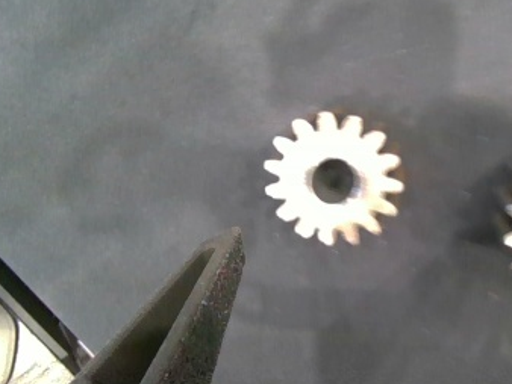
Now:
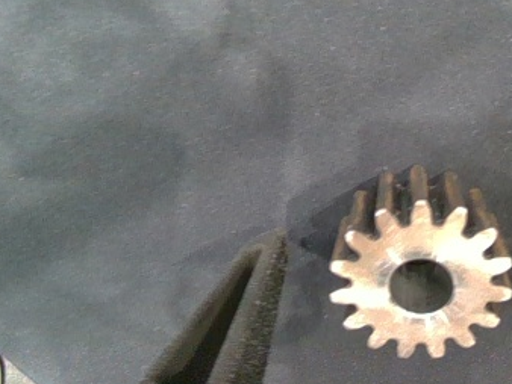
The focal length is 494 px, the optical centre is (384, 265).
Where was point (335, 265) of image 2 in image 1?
[268, 163]
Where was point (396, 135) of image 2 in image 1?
[318, 80]
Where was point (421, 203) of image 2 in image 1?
[327, 113]
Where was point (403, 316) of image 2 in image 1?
[320, 206]
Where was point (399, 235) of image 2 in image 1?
[314, 138]
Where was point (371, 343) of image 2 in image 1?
[300, 232]
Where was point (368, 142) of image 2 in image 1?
[299, 87]
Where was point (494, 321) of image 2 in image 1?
[391, 208]
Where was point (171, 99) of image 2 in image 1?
[156, 58]
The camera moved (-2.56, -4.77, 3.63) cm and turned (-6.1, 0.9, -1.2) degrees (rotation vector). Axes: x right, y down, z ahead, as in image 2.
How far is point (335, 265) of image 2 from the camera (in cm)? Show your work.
Same point in image 1: (268, 163)
Lens distortion: small
With the camera's turn undone = (268, 163) rotated by (6.1, -0.9, 1.2) degrees = (259, 104)
Parallax in y = 104 - 265 = -161 px
Pixels from centre = 104 - 265 = -161 px
Depth = (focal length · move down - pixels from centre · move ahead) / parallax = (494 · (-4.77) - (-161) · 3.63) / (-161) = (-2356.38 - (-584.43)) / (-161) = -1771.95 / (-161) = 11.0 cm
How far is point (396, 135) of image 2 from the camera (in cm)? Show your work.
Same point in image 1: (318, 80)
Lens distortion: small
With the camera's turn undone = (318, 80) rotated by (6.1, -0.9, 1.2) degrees = (311, 15)
Parallax in y = 15 - 135 = -120 px
Pixels from centre = 15 - 265 = -250 px
Depth = (focal length · move down - pixels from centre · move ahead) / parallax = (494 · (-4.77) - (-250) · 3.63) / (-120) = (-2356.38 - (-907.5)) / (-120) = -1448.88 / (-120) = 12.1 cm
